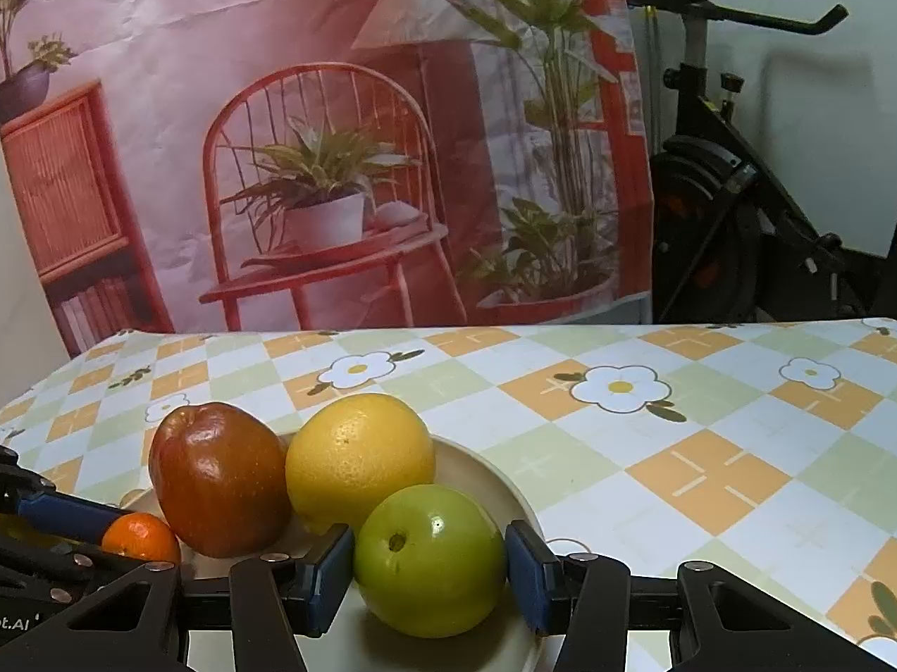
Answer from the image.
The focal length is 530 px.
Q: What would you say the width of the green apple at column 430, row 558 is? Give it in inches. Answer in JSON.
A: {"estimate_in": 1.5}
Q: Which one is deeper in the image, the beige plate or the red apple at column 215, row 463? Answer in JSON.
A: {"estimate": "red apple"}
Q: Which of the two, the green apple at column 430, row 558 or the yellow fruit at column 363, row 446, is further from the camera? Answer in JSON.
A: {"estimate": "yellow fruit"}
